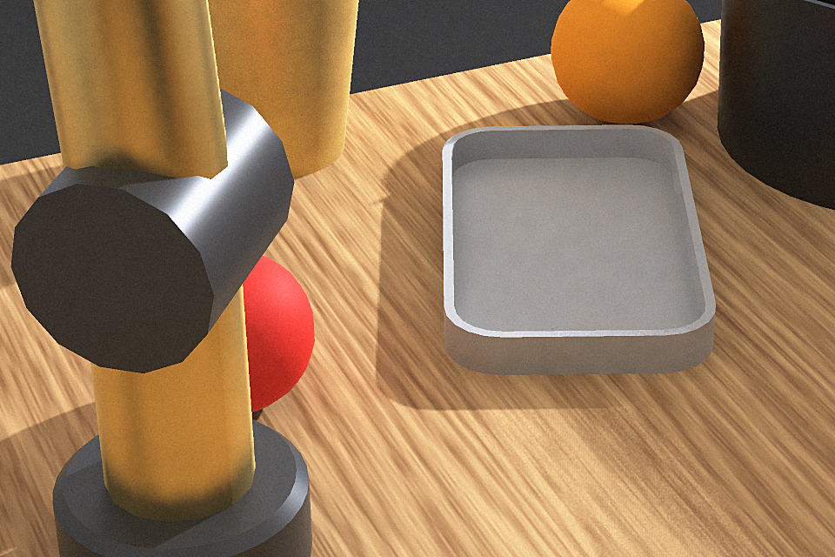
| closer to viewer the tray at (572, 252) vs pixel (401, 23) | the tray at (572, 252) |
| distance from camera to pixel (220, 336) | 667mm |
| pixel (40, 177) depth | 968mm |
